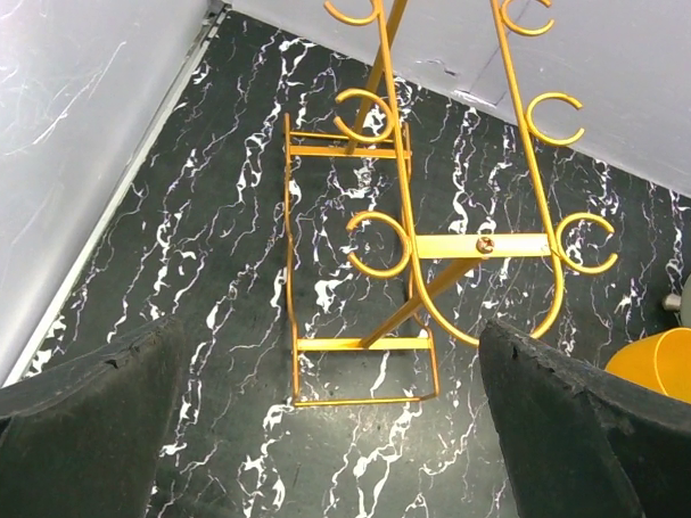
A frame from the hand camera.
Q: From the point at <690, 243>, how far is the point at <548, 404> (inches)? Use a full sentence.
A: Between the point at <690, 243> and the point at <548, 404>, the distance is 30.6 inches.
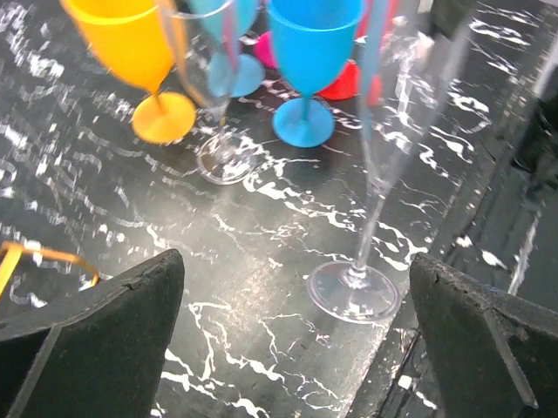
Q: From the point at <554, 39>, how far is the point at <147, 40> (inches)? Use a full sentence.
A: Between the point at <554, 39> and the point at <147, 40>, the distance is 23.0 inches.
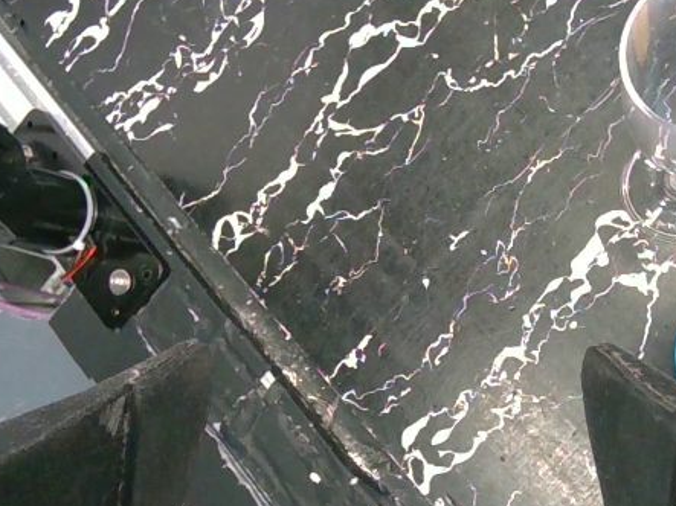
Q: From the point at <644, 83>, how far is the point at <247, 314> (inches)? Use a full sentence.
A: Between the point at <644, 83> and the point at <247, 314>, the distance is 13.5 inches.
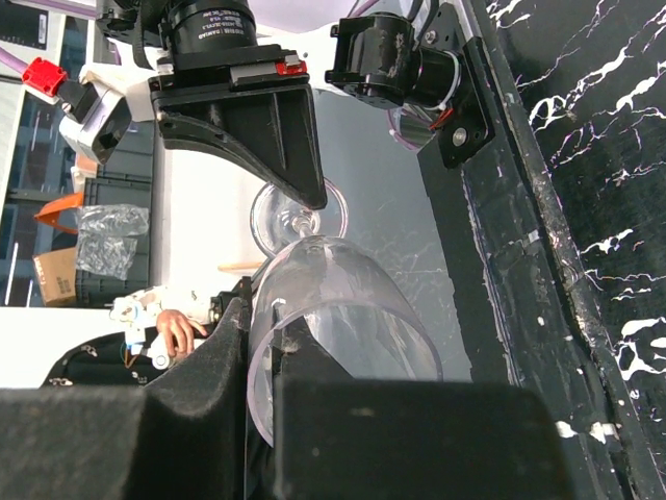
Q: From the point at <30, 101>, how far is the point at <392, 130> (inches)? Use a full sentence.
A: Between the point at <30, 101> and the point at <392, 130>, the distance is 113.2 inches.
